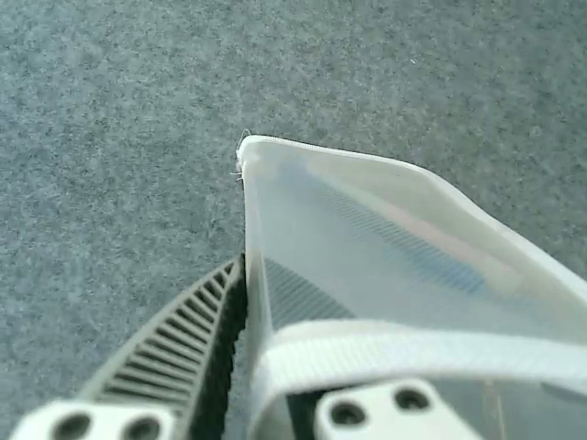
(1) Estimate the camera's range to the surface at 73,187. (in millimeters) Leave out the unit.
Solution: 244
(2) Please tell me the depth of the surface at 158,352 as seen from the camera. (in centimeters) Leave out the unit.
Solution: 9.1
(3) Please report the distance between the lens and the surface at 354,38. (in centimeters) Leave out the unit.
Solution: 27.7
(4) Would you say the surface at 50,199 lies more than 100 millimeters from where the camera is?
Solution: yes
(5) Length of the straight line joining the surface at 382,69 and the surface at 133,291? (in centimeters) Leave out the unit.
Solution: 20.9
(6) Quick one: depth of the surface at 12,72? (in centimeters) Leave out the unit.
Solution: 25.2
